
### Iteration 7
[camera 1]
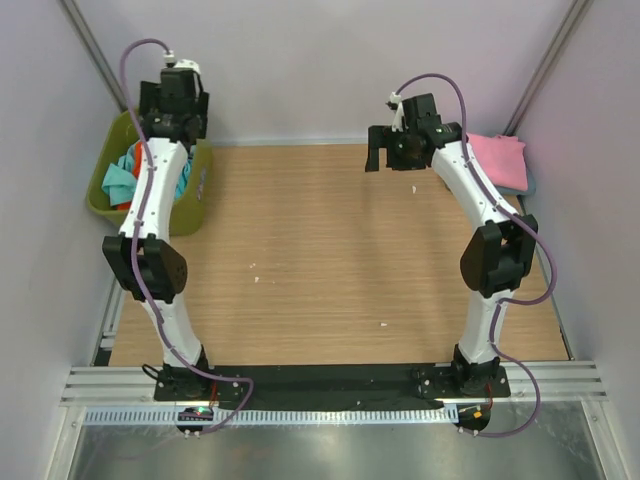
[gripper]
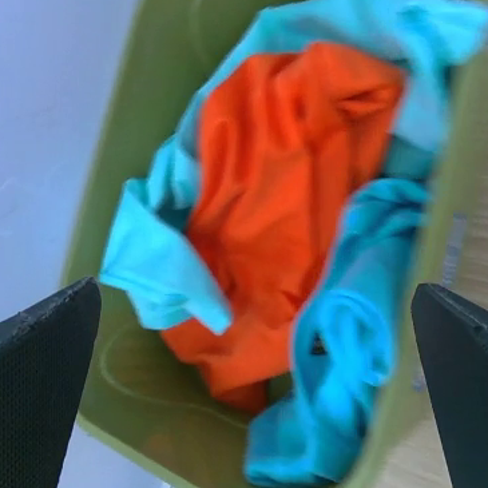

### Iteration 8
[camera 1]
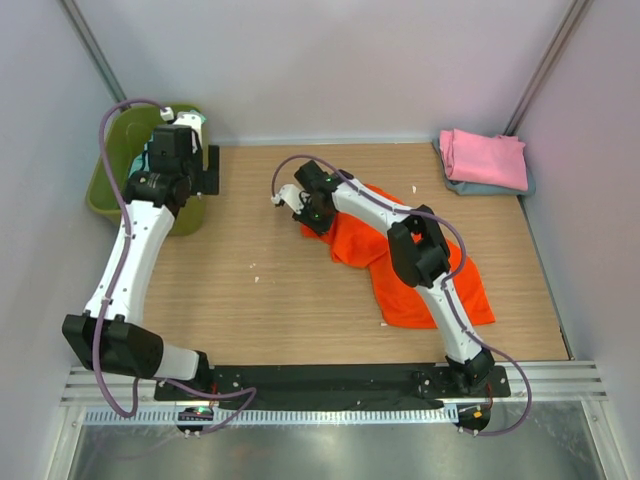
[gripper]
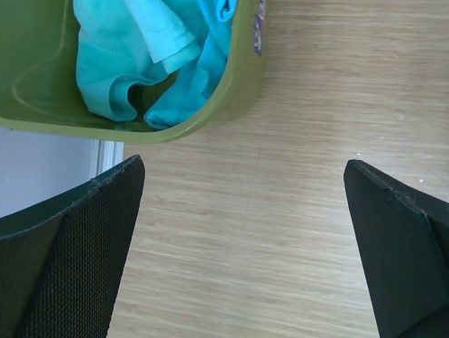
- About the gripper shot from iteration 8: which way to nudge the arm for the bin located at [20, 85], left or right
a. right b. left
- b. left
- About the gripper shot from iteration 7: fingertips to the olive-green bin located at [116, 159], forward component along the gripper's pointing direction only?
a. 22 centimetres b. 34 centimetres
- a. 22 centimetres
